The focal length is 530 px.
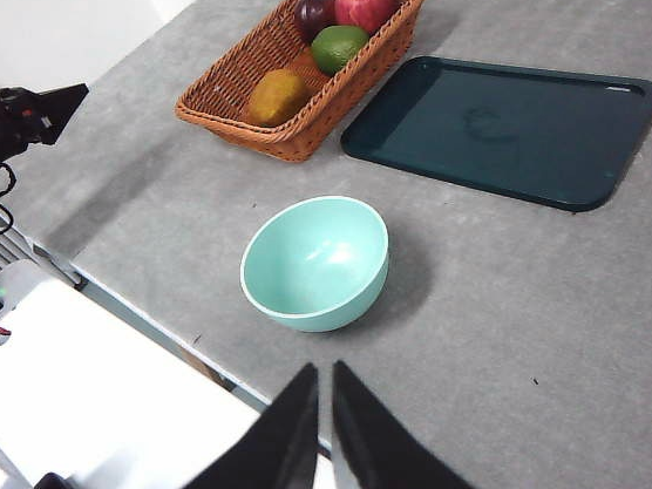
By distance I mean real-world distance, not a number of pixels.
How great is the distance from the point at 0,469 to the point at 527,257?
15.32 inches

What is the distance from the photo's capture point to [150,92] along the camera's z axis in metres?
0.785

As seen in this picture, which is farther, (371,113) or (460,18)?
(460,18)

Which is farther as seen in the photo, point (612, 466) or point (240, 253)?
point (240, 253)

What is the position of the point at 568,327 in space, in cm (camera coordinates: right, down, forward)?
(16.6, 5.7, 36.5)

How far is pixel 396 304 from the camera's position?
421mm

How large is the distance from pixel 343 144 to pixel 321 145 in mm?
28

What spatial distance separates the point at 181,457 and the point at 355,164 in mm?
316

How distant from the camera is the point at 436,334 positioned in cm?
39.3

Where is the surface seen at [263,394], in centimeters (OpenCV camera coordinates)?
(-4.8, 11.6, 40.6)

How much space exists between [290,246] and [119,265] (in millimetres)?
208

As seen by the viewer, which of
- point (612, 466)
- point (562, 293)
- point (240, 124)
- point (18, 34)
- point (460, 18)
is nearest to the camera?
point (612, 466)

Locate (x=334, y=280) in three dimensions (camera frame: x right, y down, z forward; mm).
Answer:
(8, 31, 450)

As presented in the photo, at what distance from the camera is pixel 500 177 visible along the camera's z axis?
0.465m

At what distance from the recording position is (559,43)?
56.3cm

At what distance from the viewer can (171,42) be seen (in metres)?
0.872

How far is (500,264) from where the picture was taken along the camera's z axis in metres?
0.414

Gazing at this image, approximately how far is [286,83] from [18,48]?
3.285 feet

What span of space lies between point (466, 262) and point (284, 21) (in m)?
0.422

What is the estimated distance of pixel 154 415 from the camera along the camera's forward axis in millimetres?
424

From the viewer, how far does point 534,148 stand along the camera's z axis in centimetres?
47.5

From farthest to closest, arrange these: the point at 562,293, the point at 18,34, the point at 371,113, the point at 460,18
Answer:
the point at 18,34 → the point at 460,18 → the point at 371,113 → the point at 562,293

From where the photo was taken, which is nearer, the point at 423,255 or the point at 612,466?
the point at 612,466
